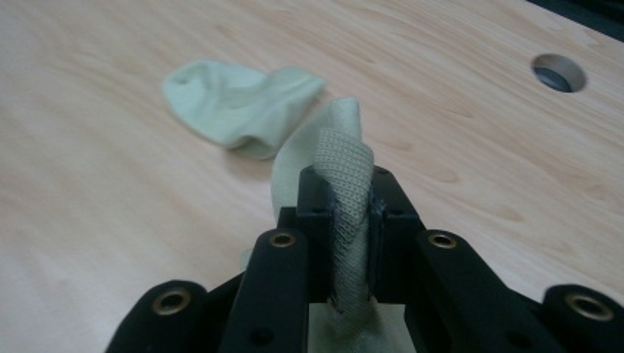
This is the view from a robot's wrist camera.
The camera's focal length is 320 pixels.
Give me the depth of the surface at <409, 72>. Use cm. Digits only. 29.1
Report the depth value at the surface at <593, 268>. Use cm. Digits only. 21.4
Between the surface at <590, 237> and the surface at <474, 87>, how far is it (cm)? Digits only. 14.7
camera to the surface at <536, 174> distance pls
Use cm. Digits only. 24.6
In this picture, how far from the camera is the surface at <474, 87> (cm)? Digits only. 28.6
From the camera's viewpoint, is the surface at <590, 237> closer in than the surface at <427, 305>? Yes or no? no
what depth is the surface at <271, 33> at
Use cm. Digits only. 30.7
